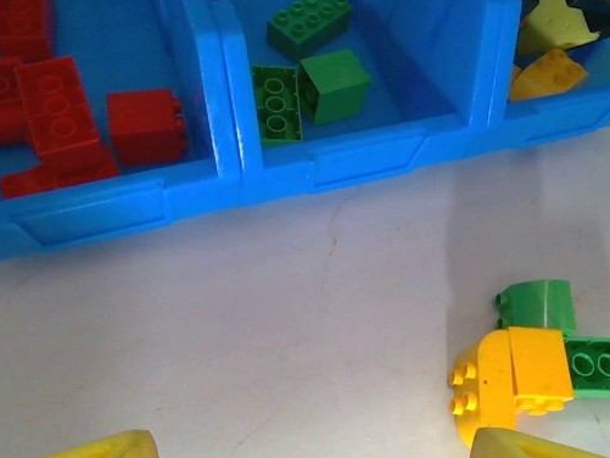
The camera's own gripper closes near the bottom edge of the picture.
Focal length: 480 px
Input: What translation of the gripper, in its own frame, lands the fingertips on the tray @ (318, 168) (centimetres)? Round it.
Output: right 0 cm; up 1 cm; forward 20 cm
